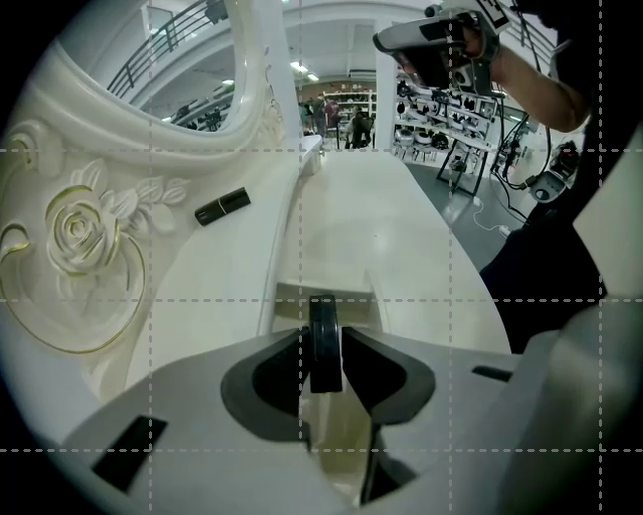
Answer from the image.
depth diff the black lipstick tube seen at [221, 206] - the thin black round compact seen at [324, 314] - 6.7 cm
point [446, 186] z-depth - 194.3 cm
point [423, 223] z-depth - 26.1 cm
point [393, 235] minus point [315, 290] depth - 11.5 cm
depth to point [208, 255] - 13.9 cm
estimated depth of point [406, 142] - 215.5 cm
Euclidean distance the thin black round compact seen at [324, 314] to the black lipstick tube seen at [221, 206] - 18.6 cm
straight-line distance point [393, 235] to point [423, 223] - 8.2 cm
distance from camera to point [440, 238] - 23.1 cm
